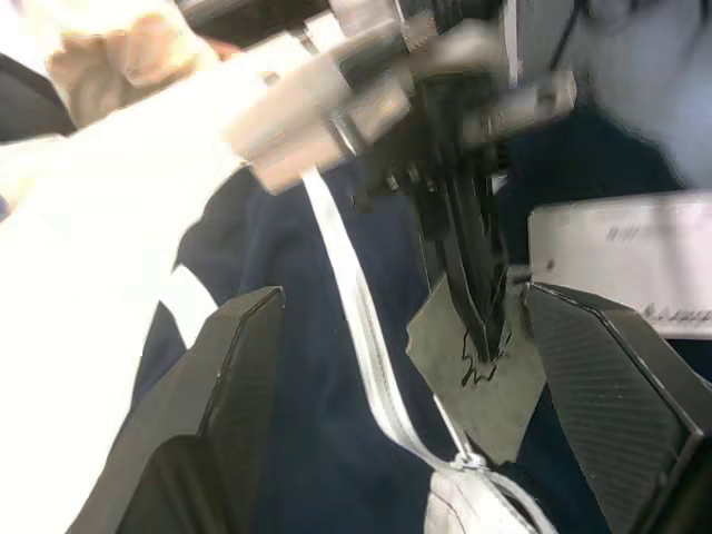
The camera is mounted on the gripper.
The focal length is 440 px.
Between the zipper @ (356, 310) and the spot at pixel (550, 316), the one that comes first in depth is the spot at pixel (550, 316).
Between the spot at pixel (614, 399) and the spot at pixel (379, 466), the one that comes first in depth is the spot at pixel (614, 399).
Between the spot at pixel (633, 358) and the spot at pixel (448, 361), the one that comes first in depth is the spot at pixel (633, 358).
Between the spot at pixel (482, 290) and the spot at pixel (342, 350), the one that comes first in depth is the spot at pixel (482, 290).
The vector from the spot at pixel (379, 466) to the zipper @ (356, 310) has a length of 71 mm.
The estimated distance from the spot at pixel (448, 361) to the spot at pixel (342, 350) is 60 mm.
